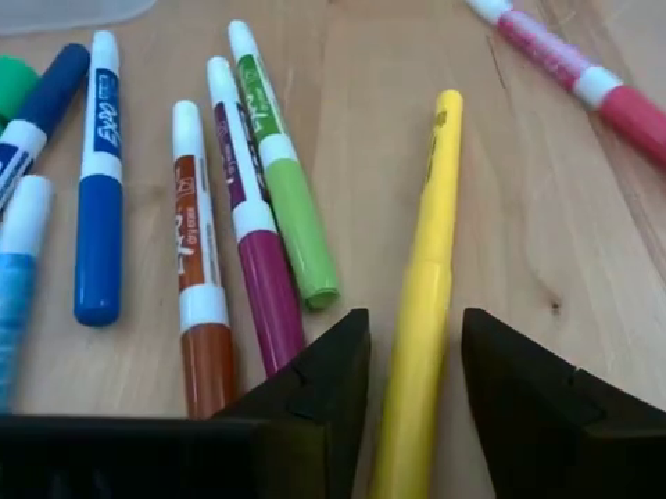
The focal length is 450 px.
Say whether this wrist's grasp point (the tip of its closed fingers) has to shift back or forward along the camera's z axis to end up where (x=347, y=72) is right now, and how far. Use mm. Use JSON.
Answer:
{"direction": "forward", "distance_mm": 49}

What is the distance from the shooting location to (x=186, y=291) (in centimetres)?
10.8

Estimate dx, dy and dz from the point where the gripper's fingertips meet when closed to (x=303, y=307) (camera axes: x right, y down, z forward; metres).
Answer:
(-0.024, -0.006, 0.002)

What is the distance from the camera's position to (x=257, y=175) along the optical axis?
0.127 meters

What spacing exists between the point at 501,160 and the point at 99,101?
4.94 inches

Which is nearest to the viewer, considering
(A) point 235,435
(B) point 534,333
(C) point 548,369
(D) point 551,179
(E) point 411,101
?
(A) point 235,435

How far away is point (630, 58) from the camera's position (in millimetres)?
145

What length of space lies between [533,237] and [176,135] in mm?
106

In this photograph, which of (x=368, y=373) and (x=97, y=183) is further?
(x=97, y=183)

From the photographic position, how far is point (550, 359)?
0.250 ft

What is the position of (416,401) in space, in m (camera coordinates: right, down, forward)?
(0.016, 0.029, 0.086)

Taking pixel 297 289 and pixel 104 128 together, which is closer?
pixel 297 289

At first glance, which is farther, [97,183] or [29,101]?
[29,101]

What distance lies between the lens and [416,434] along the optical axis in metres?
0.083

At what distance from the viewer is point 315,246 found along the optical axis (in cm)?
11.0

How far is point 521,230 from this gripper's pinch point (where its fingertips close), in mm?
41

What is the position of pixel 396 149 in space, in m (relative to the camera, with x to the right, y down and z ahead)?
(0.019, -0.030, 0.136)

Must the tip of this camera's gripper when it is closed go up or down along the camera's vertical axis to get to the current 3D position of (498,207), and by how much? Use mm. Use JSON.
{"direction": "up", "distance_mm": 31}

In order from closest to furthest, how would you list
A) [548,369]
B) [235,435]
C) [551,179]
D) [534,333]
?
1. [235,435]
2. [548,369]
3. [534,333]
4. [551,179]

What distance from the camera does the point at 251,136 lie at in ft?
0.453

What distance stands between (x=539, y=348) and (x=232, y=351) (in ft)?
0.214

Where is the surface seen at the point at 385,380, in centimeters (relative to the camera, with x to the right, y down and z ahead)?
(1.2, 2.9, 10.0)

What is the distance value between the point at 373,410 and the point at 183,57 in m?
0.146

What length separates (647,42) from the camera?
0.148 meters

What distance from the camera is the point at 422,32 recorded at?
164 millimetres

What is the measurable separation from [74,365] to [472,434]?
0.307ft

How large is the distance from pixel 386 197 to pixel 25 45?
0.523ft
